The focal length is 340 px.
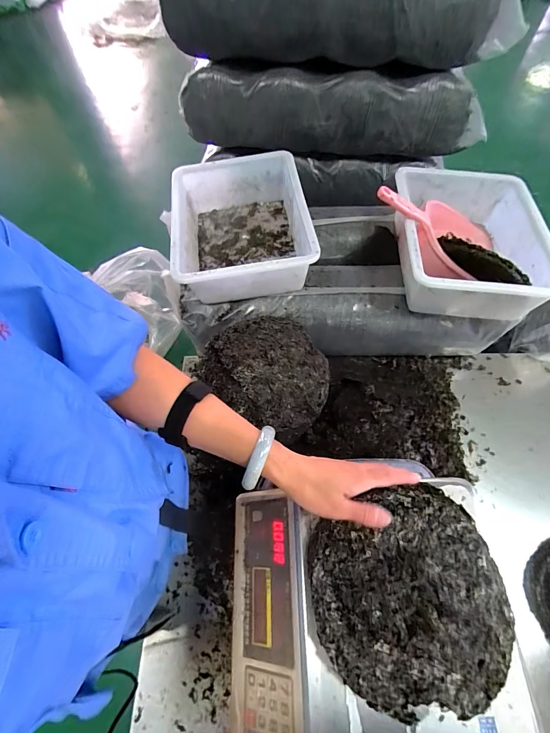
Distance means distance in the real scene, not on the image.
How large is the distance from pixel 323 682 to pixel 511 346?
0.857m

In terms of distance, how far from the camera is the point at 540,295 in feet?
1.954

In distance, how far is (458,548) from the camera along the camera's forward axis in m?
0.378

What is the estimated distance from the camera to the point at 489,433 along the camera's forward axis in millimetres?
758

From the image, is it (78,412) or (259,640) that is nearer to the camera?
(78,412)

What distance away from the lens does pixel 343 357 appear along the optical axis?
825mm

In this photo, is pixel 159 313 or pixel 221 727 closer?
pixel 221 727

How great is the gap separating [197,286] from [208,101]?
661mm

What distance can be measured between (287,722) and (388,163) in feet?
4.302

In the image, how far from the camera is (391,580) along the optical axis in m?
0.355

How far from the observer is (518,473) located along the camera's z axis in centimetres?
71.6

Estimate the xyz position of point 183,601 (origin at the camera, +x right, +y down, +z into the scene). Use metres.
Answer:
(-0.169, 0.436, 0.624)

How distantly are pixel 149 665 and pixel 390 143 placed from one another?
4.545 feet

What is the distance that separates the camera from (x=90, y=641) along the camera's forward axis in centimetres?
27.8

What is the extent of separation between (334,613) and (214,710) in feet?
1.328

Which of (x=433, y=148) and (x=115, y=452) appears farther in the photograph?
(x=433, y=148)

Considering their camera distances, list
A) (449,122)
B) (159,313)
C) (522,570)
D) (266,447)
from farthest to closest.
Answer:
(159,313) → (449,122) → (522,570) → (266,447)

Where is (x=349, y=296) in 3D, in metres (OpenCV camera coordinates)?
(0.161, -0.149, 0.723)

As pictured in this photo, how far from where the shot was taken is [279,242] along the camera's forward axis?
0.784m

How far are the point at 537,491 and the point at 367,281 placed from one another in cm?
56.2

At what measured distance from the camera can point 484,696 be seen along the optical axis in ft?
1.056

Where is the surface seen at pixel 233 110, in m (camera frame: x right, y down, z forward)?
(-0.120, -0.735, 0.967)

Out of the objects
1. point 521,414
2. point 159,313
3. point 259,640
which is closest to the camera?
point 259,640
